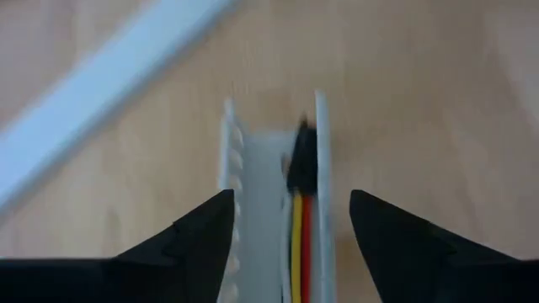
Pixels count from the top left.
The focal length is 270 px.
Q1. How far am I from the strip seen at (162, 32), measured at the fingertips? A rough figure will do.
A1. approximately 185 mm

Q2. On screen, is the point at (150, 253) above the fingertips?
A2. no

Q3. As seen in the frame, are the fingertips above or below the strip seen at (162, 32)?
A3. below

